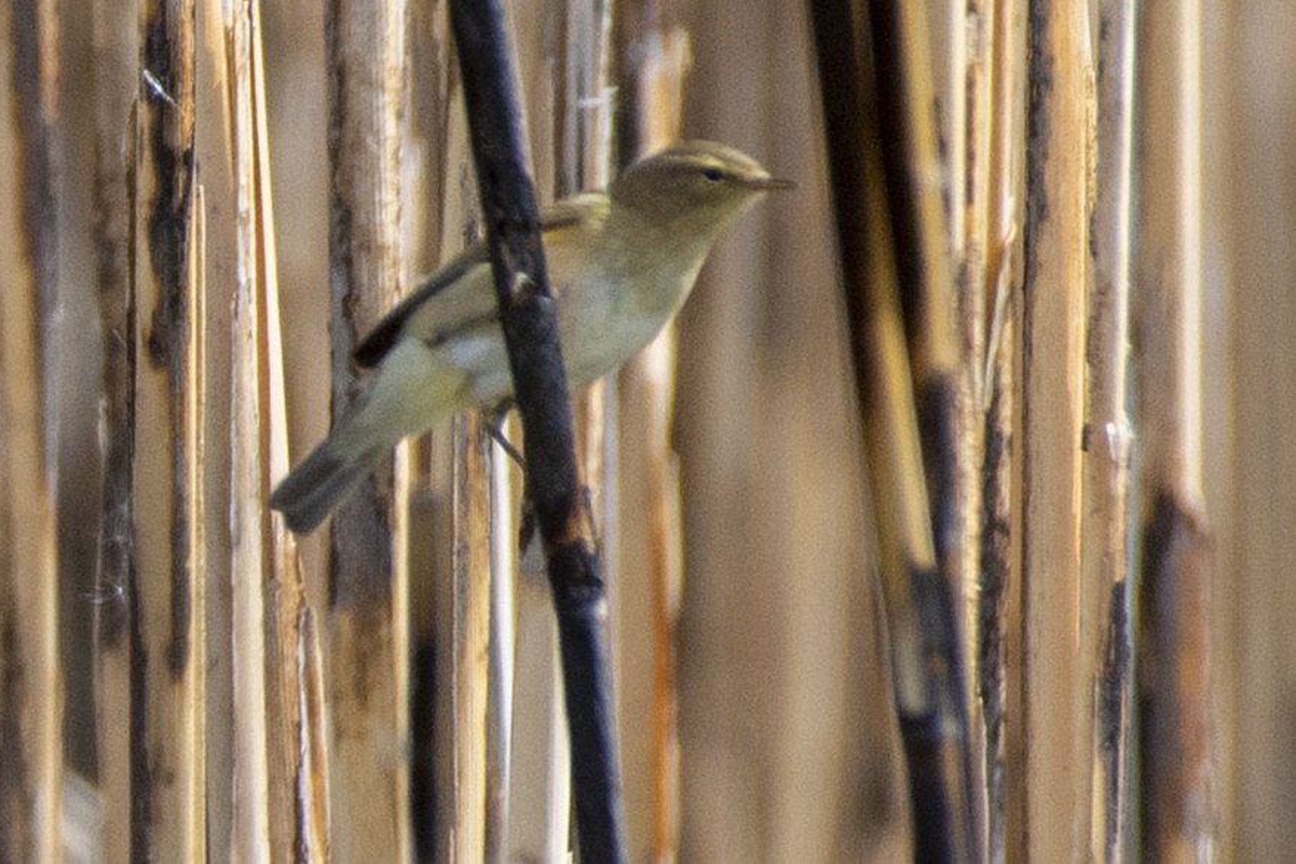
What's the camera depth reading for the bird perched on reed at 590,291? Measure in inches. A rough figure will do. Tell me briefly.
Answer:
Roughly 19 inches from the viewpoint.
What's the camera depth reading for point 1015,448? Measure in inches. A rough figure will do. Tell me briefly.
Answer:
Roughly 20 inches from the viewpoint.
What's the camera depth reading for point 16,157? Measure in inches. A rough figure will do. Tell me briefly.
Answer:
Roughly 20 inches from the viewpoint.
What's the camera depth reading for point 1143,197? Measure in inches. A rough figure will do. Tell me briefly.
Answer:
Roughly 20 inches from the viewpoint.
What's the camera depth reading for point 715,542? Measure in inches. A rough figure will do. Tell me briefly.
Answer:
Roughly 21 inches from the viewpoint.
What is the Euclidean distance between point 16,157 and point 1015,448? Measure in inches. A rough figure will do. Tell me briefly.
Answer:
About 7 inches apart.
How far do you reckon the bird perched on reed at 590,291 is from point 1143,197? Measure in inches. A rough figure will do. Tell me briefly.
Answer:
Approximately 4 inches.
